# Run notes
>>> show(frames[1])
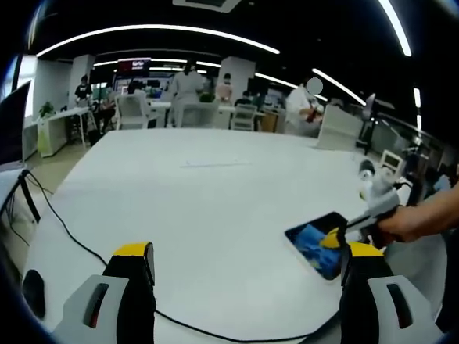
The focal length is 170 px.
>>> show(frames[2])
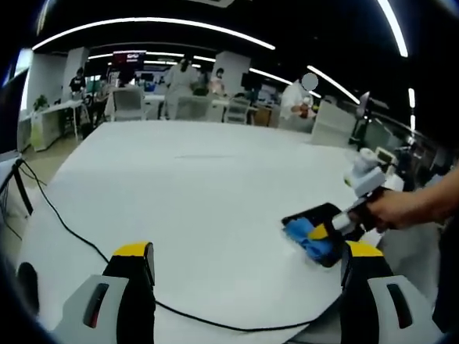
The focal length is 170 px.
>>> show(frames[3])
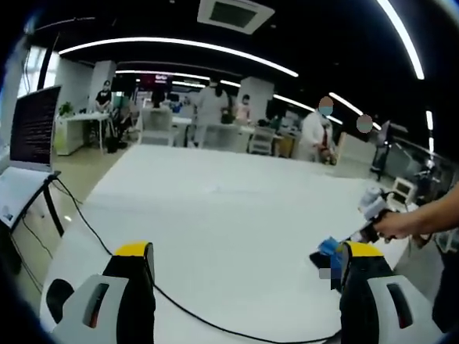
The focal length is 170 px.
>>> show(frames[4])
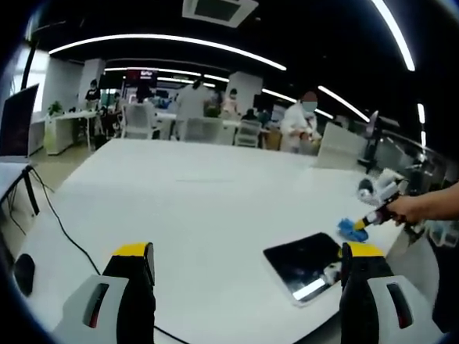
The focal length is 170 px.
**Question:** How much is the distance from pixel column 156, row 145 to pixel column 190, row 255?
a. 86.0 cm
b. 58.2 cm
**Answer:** a. 86.0 cm

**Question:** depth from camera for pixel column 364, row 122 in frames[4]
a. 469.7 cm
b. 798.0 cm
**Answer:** a. 469.7 cm

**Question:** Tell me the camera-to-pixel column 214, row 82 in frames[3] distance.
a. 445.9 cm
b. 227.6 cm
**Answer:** b. 227.6 cm

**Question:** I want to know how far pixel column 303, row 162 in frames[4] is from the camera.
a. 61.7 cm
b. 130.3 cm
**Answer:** b. 130.3 cm

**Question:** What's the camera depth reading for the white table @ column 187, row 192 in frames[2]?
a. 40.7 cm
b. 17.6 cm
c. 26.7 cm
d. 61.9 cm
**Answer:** a. 40.7 cm

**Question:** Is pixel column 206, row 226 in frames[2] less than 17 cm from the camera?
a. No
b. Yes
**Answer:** a. No

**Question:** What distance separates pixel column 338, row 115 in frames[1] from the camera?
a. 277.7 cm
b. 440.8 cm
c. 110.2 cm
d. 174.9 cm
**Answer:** c. 110.2 cm

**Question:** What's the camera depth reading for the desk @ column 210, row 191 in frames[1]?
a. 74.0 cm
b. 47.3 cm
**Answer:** b. 47.3 cm

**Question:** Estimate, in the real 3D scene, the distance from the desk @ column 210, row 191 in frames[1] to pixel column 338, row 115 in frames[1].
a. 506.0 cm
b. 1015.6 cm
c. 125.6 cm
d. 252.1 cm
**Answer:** c. 125.6 cm

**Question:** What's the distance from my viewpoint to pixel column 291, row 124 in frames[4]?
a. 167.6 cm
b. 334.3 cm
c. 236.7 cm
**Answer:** a. 167.6 cm

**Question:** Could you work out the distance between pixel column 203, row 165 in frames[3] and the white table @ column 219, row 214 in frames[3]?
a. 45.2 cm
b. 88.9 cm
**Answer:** a. 45.2 cm

